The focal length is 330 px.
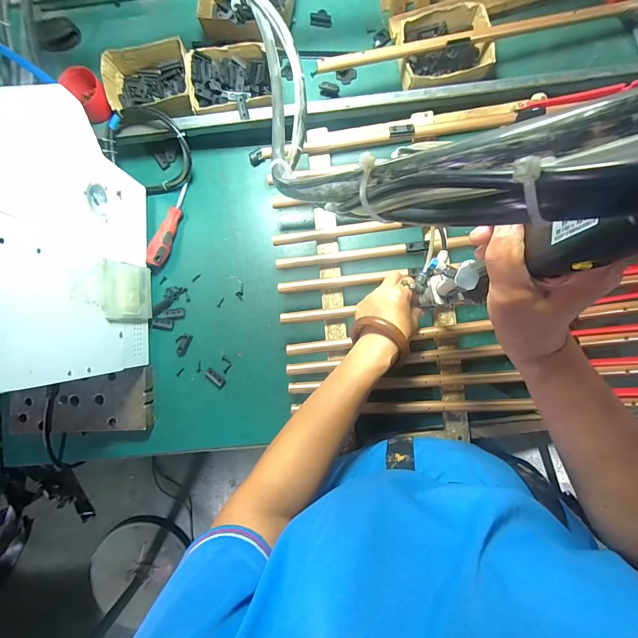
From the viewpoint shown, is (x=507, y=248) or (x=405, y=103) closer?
(x=507, y=248)

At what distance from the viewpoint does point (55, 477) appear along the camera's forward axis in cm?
152.0

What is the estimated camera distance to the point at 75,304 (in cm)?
40.1

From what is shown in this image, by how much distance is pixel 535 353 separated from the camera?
254 mm

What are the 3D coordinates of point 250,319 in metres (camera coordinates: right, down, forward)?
(-0.116, 0.000, 0.565)

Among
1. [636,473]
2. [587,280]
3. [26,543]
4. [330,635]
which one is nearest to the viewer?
[330,635]

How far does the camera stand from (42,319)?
0.352 metres

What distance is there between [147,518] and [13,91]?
1.693 metres

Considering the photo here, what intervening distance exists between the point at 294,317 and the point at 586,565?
38.6 cm

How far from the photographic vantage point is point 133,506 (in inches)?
59.18

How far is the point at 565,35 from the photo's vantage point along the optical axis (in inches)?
22.32

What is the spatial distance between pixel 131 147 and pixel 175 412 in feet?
1.455

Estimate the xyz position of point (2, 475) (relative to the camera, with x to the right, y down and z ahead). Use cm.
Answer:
(-145.9, 72.0, 153.9)

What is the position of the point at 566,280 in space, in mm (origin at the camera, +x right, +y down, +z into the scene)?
(155, -24, 210)

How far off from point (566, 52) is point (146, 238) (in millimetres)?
773

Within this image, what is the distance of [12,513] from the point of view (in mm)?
1566

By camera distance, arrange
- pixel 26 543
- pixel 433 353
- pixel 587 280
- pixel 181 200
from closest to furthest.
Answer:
1. pixel 587 280
2. pixel 433 353
3. pixel 181 200
4. pixel 26 543

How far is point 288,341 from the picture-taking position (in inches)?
22.35

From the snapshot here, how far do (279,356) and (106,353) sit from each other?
0.250 metres

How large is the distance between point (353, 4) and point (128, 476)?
1.747m

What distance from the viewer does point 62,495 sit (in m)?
1.507

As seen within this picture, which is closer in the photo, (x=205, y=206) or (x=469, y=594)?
(x=469, y=594)

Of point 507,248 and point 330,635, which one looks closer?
point 330,635
